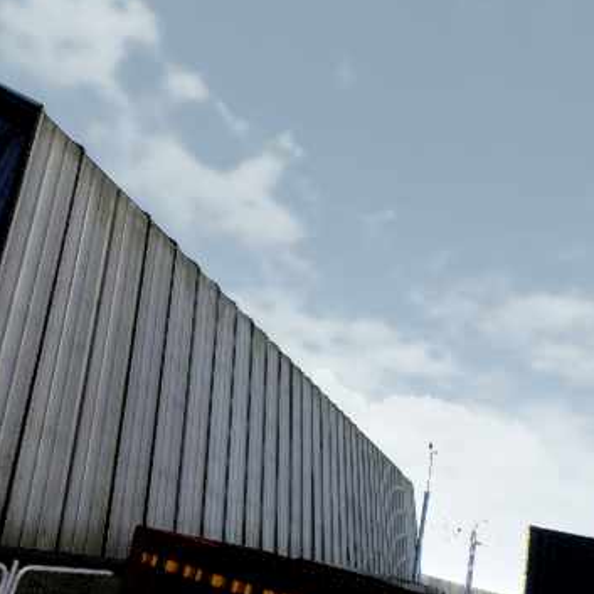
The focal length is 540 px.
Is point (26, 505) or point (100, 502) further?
point (100, 502)

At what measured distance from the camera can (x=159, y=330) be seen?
1566cm

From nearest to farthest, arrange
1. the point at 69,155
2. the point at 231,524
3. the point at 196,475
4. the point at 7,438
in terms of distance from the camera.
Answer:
the point at 7,438 < the point at 69,155 < the point at 196,475 < the point at 231,524

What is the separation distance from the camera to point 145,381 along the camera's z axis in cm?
1452

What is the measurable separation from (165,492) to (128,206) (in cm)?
819

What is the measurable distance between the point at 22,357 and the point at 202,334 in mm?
7780

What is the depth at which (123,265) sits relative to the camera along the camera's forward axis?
1471 cm

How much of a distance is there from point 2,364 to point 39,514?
3135 mm

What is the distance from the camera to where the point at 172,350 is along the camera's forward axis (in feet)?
52.9

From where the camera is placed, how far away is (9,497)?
955 centimetres

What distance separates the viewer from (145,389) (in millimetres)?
14435

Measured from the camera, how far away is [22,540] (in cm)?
969

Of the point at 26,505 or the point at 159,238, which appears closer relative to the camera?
the point at 26,505

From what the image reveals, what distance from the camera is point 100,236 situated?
14008 millimetres

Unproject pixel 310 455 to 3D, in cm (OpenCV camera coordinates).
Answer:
(58, 792, 2587)

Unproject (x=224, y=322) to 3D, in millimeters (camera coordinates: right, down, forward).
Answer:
(-2758, 1051, 19845)

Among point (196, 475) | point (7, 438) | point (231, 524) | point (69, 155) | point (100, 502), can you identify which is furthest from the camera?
point (231, 524)

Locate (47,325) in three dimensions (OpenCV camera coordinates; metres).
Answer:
(-5.48, 0.68, 11.43)

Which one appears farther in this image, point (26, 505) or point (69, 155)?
point (69, 155)

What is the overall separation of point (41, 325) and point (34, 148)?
405 centimetres

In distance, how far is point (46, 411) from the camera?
10980 mm

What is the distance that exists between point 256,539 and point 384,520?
21937mm

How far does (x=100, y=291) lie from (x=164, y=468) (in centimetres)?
519
